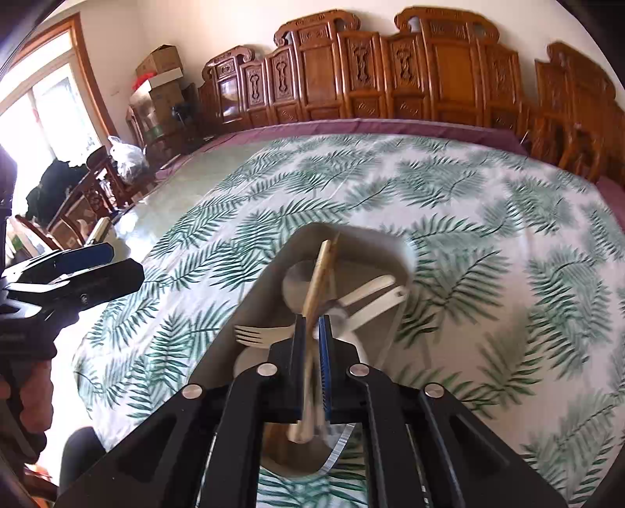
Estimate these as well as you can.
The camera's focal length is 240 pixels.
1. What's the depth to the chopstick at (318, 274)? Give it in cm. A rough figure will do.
21 cm from the camera.
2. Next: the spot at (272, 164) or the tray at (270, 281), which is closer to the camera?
The tray at (270, 281) sits closer.
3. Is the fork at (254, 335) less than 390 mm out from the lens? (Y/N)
Y
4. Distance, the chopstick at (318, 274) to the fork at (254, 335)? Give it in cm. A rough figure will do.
That's roughly 8 cm.
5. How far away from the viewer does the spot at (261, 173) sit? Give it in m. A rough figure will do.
Roughly 0.50 m.
